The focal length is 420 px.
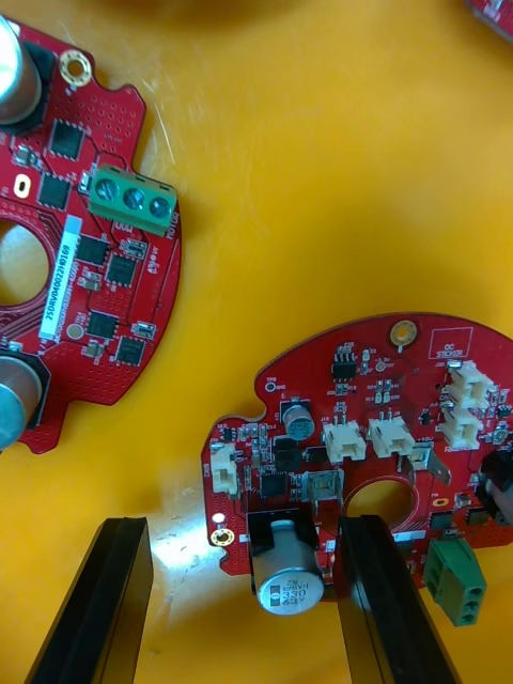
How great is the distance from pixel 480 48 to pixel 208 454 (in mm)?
111

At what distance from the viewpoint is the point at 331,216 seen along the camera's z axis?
9.9cm

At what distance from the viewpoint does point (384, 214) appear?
10.0 centimetres

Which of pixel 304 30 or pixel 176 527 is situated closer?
pixel 304 30

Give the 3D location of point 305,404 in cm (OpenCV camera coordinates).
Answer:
(1.3, 1.6, 9.5)

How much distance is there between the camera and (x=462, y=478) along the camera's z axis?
0.108 m

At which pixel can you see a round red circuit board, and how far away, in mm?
[362,428], 99 mm

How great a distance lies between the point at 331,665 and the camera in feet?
0.429

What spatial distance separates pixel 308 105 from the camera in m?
0.093

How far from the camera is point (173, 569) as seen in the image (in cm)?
11.9

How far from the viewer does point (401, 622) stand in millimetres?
72

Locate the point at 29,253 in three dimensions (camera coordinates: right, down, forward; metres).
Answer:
(-0.049, -0.017, 0.093)

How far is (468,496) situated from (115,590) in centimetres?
9.0

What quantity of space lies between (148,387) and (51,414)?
23 millimetres

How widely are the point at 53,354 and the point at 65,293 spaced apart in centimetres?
1.5

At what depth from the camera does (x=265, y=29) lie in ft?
0.291

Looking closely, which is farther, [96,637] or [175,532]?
[175,532]

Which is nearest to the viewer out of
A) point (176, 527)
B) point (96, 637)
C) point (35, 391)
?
point (96, 637)
